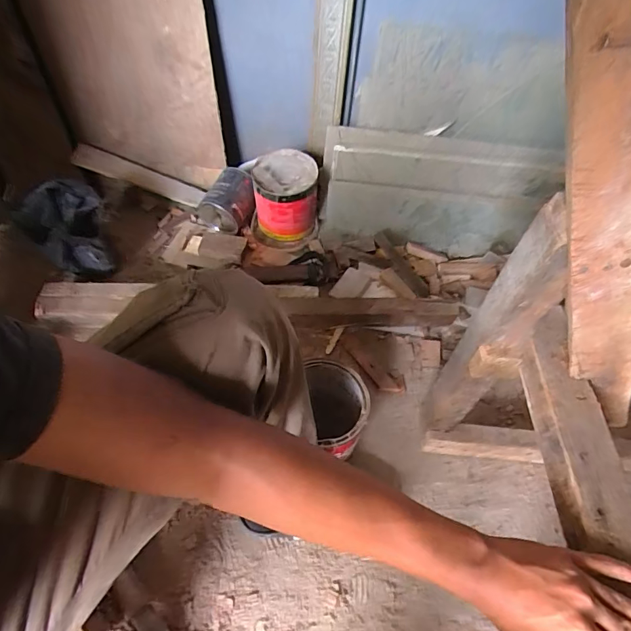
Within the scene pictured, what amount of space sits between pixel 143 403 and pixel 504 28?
3.805 ft

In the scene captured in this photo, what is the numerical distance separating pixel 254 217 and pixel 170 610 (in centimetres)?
77.9

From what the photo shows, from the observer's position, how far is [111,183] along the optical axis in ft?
3.428

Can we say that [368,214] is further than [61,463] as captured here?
Yes

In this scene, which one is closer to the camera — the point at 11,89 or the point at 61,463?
the point at 61,463

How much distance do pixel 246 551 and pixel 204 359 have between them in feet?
1.647

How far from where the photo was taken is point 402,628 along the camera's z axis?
642mm

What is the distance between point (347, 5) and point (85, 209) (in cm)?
64.8

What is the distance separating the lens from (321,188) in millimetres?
1034

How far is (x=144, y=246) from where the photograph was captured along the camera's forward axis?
1.022 metres

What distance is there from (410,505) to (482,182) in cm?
83.6

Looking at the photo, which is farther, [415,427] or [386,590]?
[415,427]

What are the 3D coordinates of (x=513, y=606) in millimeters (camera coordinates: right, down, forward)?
(159, 233, 342)

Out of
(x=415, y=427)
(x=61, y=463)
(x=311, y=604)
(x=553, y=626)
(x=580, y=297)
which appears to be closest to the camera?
(x=61, y=463)

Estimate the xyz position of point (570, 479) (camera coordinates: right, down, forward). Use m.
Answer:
(0.253, 0.162, 0.422)

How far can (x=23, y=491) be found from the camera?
12.84 inches

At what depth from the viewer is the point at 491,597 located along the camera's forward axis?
347 mm

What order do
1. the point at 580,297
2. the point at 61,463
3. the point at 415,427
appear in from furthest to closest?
1. the point at 415,427
2. the point at 580,297
3. the point at 61,463

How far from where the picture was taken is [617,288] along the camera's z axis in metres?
0.364

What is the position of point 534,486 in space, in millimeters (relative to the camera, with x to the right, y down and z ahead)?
(394, 308, 767)

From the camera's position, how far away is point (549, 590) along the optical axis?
0.336 meters

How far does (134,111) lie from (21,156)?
0.908 ft

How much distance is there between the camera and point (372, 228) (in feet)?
3.424
